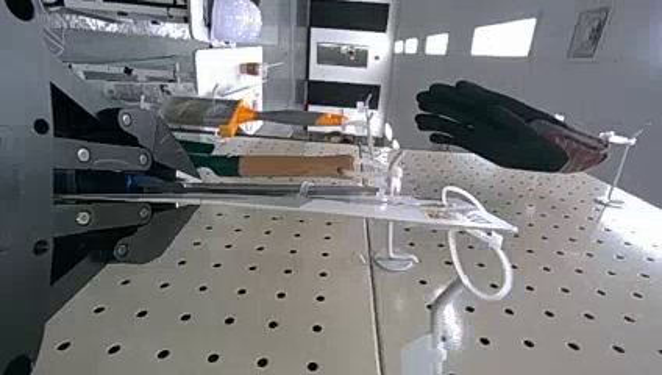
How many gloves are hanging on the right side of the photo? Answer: There is one glove.
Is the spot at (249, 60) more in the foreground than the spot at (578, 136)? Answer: nope
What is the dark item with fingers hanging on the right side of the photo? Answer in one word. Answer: Glove
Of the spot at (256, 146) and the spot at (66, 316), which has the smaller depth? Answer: The spot at (66, 316) is closer to the camera.
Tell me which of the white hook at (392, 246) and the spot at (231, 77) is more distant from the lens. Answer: The spot at (231, 77), I'd say.
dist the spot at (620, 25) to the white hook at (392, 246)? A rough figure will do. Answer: It's about 188 cm.
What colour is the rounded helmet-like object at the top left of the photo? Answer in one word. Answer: White
